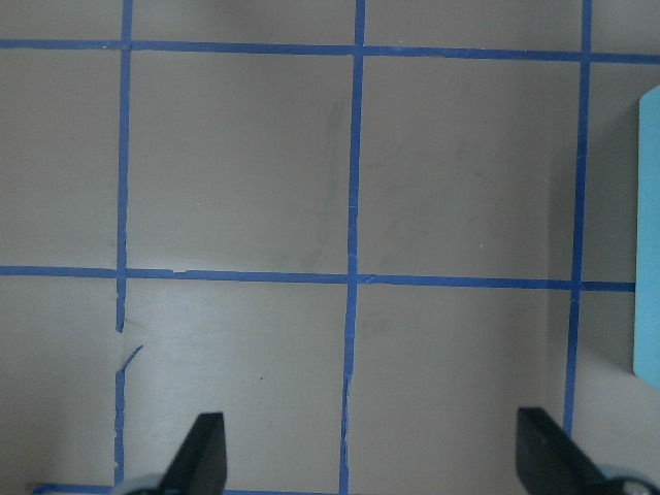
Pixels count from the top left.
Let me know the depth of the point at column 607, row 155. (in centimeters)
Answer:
50.3
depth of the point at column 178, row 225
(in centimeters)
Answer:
51.0
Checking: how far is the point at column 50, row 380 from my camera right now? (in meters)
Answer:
0.518
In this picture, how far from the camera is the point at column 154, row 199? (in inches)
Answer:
20.0
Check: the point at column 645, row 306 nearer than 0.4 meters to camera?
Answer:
no
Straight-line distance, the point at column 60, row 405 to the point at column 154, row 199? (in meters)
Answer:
0.247
